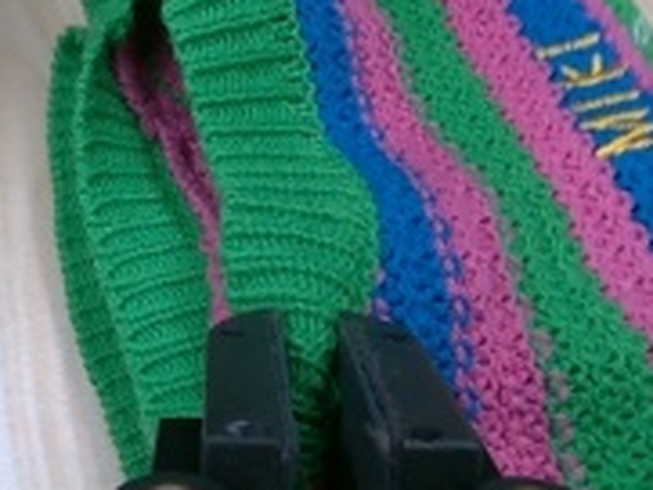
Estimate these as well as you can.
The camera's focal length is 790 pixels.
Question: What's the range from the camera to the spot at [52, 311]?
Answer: roughly 0.160 metres

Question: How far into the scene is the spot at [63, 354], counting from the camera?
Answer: roughly 0.155 metres

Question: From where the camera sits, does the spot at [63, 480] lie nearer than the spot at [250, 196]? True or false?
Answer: false

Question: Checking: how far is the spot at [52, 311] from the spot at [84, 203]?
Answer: roughly 0.039 metres

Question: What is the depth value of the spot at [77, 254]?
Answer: roughly 0.140 metres

